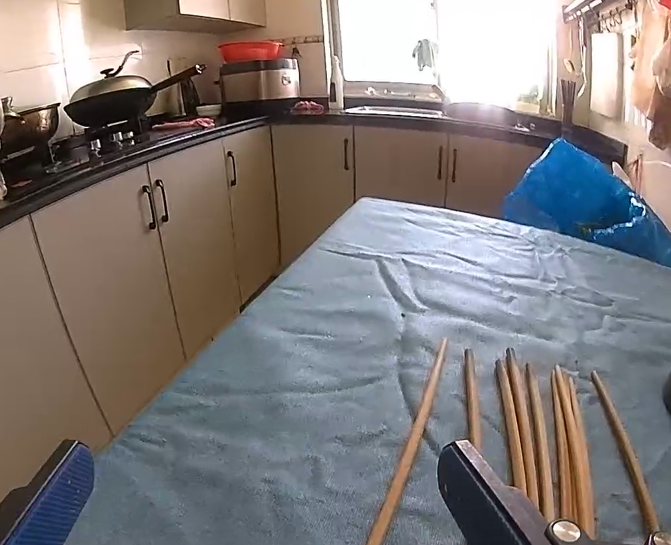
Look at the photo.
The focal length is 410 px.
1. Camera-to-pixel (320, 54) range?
1936 mm
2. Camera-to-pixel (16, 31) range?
884 mm
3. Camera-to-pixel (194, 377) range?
279 mm
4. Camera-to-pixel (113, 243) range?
915 mm
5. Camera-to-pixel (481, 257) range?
502 mm
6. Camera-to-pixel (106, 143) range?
1017 mm
